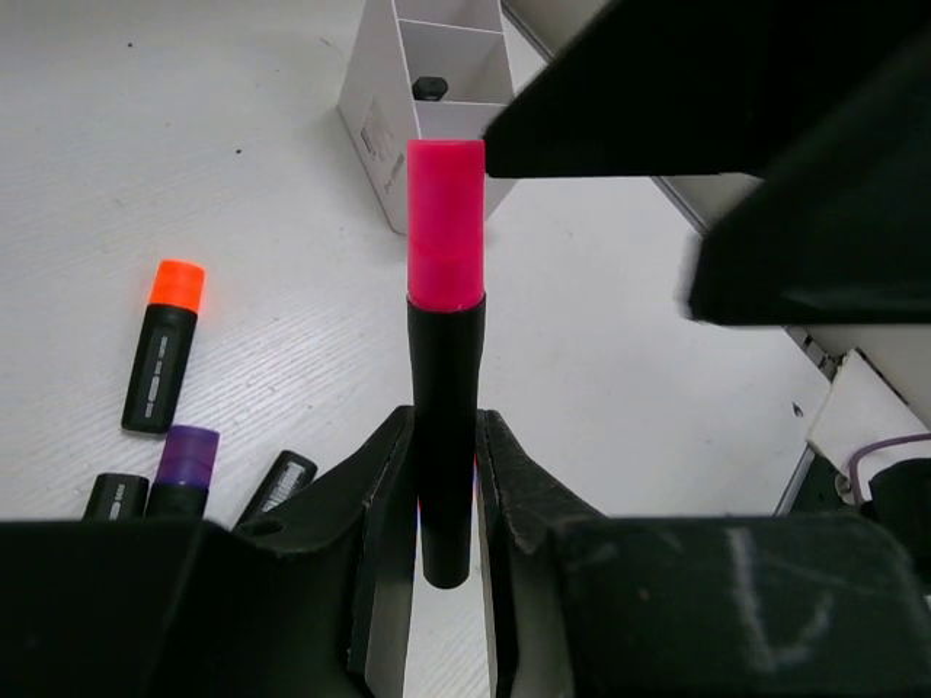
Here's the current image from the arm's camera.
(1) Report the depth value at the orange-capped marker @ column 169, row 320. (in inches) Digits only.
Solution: 13
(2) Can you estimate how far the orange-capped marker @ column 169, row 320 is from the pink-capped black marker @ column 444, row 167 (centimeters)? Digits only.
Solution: 28
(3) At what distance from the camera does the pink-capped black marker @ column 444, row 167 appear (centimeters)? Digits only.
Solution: 10
